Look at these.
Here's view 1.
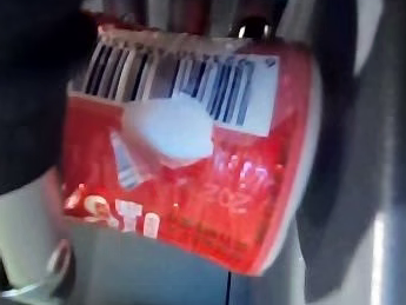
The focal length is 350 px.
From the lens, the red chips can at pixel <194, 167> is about 3.5 inches away.
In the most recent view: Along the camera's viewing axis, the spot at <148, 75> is 3.4 inches out.
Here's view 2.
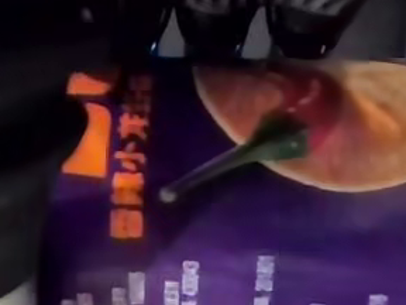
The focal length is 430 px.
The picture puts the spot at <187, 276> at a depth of 3.0 inches.
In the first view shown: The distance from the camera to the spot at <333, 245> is 4.5 inches.
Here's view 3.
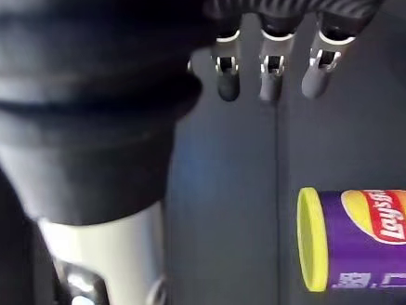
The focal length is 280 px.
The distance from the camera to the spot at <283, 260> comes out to 14.3 inches.
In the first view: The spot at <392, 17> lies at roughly 3.2 inches from the camera.
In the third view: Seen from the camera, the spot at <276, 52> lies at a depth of 6.1 inches.
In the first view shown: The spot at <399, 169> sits 3.2 inches from the camera.
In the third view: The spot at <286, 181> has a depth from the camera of 14.5 inches.
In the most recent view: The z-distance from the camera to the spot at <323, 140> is 14.4 inches.
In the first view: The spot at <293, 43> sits 3.5 inches from the camera.
